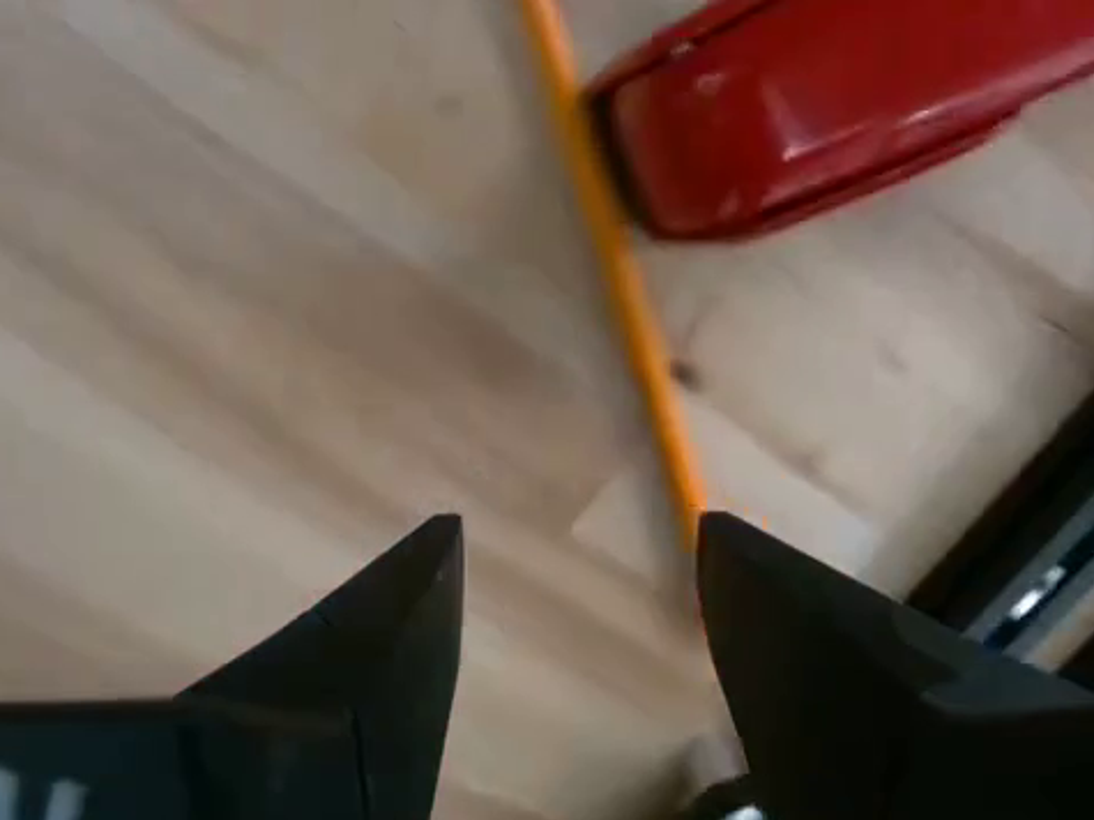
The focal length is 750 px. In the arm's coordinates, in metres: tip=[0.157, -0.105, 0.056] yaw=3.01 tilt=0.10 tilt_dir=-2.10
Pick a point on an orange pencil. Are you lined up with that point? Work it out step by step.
Orange pencil: at (625, 312)
Going straight down, the gripper lands at: (551, 414)
Offset right in the image ~ 0.017 m
Offset up in the image ~ 0.024 m
Image right, in the arm's axes = (cos(yaw), sin(yaw)) = (cos(3.01), sin(3.01)) = (-0.991, 0.131)
Image up, in the arm's axes = (-sin(yaw), cos(yaw)) = (-0.131, -0.991)
Move = offset right * image right + offset up * image up = 0.017 * (-0.991, 0.131) + 0.024 * (-0.131, -0.991) = (-0.020, -0.022) m
Target = tip + move = (0.157, -0.105) + (-0.020, -0.022) = (0.137, -0.127) m
Length of the move = sqrt((-0.020)**2 + (-0.022)**2) = 0.030 m
Lined up (within 0.02 m)? 0.030 >= 0.02, so no
